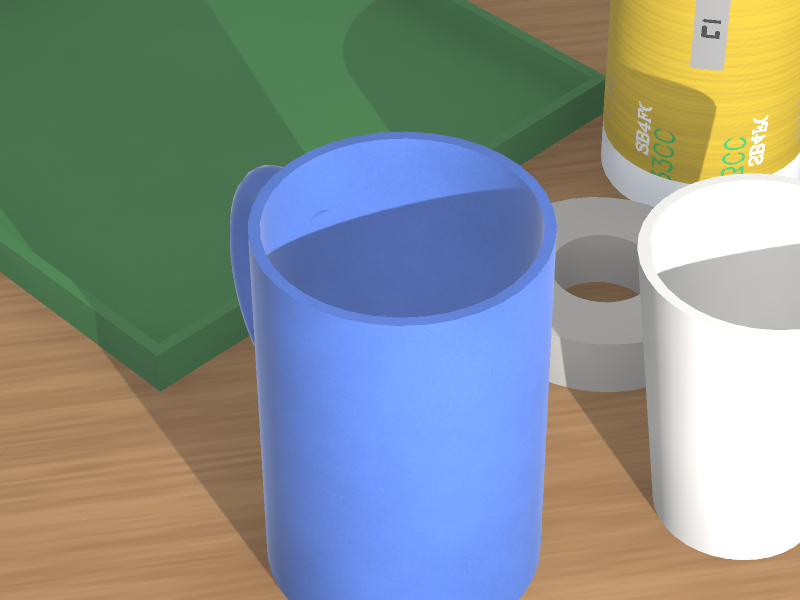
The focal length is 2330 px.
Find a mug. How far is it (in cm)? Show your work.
Position in the image: (403, 402)
Edge pixels: (256, 365), (549, 365)
Size in the image = 549 - 256 = 293 px
Actual size ~ 7.4 cm
Distance = focal length * actual size / size in the image = 2330 * 7.4 / 293 = 58.8 cm
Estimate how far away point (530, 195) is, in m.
0.586
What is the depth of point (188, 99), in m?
0.804
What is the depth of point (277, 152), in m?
0.780
